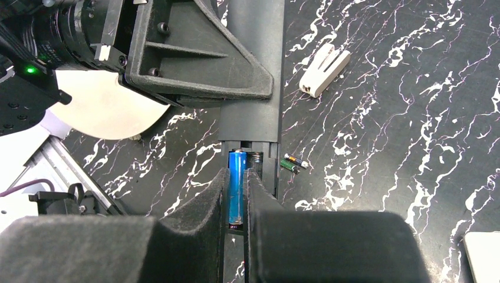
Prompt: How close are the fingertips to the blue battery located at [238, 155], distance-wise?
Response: 11 mm

